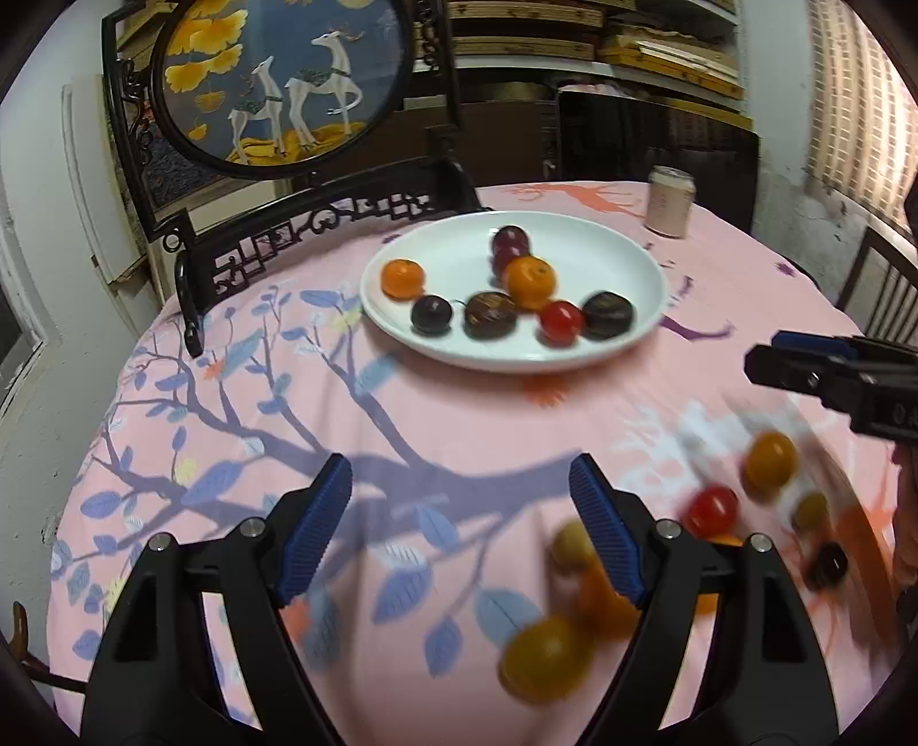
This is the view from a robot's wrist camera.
**Based on the image, is the smaller orange @ (403, 275) less than 5.1 centimeters across?**
Yes

**To get to the smaller orange @ (403, 275) in this view, which way must the white plate @ (591, 257) slide, left or right?**
Left

